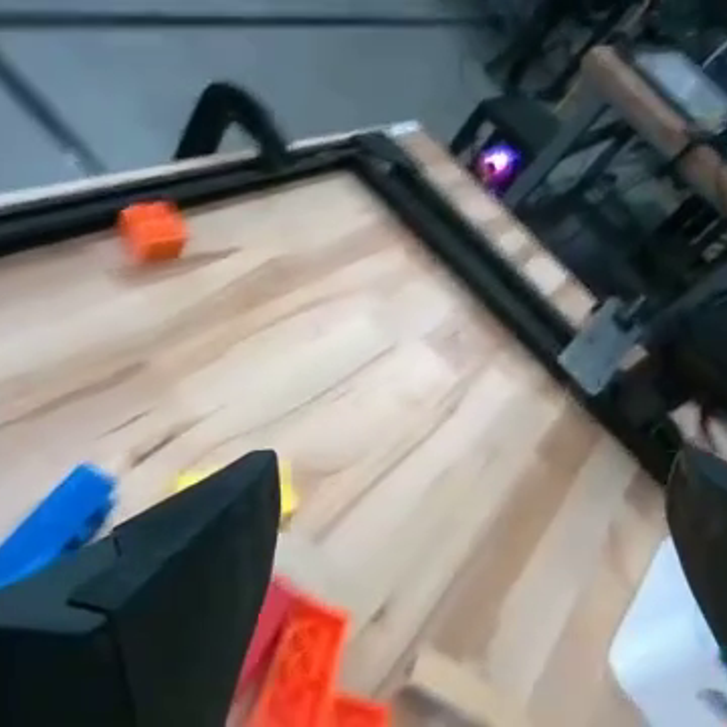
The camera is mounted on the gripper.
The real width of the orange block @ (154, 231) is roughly 1.7 inches.
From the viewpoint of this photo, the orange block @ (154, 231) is 17.0 inches away.
